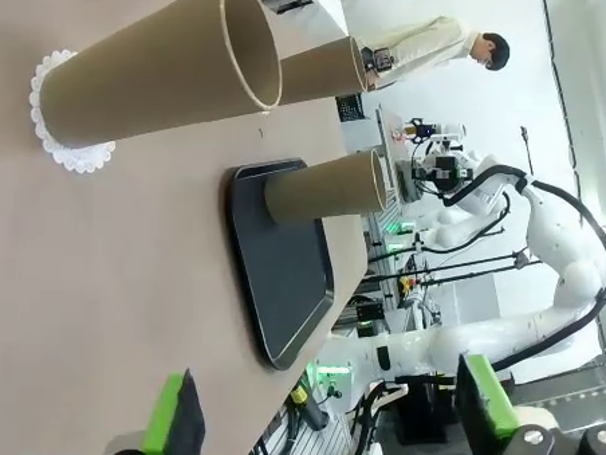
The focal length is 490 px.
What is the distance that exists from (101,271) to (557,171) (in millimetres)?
3747

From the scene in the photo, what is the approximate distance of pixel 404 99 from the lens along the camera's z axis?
11.432 feet

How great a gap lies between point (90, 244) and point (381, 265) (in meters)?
2.393

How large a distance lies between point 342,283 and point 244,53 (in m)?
0.714

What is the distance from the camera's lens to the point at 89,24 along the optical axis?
356 mm

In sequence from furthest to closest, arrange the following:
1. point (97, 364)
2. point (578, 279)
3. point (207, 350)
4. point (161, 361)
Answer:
point (578, 279) > point (207, 350) > point (161, 361) > point (97, 364)

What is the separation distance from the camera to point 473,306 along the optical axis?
256.2cm

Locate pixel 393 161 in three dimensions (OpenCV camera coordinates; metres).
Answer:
(0.482, -0.349, 2.546)

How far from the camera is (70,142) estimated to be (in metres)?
0.316

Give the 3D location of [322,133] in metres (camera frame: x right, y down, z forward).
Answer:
(0.042, -0.206, 1.055)

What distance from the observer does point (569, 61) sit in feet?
11.729

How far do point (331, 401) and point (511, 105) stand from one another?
2.995 m

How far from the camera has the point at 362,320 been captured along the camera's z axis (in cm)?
272.1

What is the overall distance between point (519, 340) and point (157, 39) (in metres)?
0.993

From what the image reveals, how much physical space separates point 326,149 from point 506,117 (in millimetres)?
2814

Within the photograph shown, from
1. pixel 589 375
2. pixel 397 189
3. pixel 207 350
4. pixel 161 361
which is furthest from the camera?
pixel 589 375

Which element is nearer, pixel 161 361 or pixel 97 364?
pixel 97 364

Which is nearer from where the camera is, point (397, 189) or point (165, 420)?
point (165, 420)

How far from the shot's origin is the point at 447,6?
3.258 meters

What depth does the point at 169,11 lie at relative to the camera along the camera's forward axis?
25.4cm

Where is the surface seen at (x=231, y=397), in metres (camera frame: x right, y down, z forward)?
(-0.077, 0.181, 0.492)

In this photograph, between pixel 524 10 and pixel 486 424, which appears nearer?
pixel 486 424

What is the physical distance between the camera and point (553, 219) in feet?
3.625
